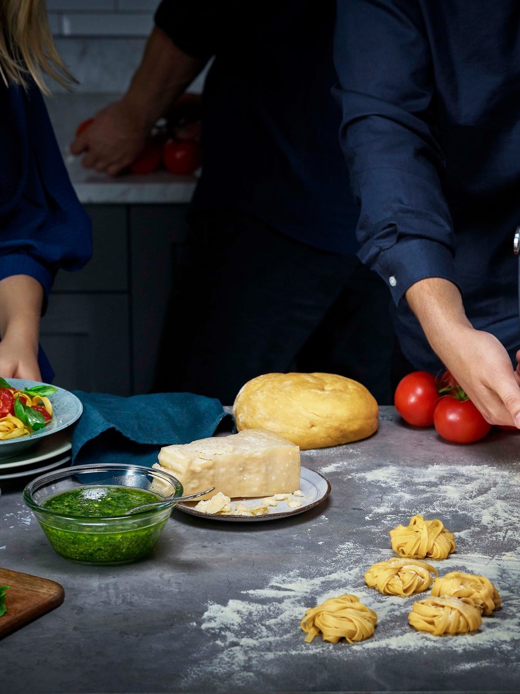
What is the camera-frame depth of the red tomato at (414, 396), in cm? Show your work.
Opposite edges: (416, 371), (416, 427)
True size across the view ≈ 10.2 cm
Apparent size = 427 - 371 = 56 px
Focal length ≈ 930 px
Depth = focal length · true size / apparent size = 930 · 10.2 / 56 = 169.4 cm
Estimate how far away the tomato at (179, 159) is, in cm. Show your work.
Opposite edges: (162, 156), (200, 156)
True size across the view ≈ 13.2 cm
Apparent size = 200 - 162 = 38 px
Depth = focal length · true size / apparent size = 930 · 13.2 / 38 = 323.1 cm
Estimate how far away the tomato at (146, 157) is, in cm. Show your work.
Opposite edges: (159, 144), (136, 174)
True size across the view ≈ 13.8 cm
Apparent size = √((159 - 136)² + (174 - 144)²) = 38 px
Depth = focal length · true size / apparent size = 930 · 13.8 / 38 = 337.7 cm
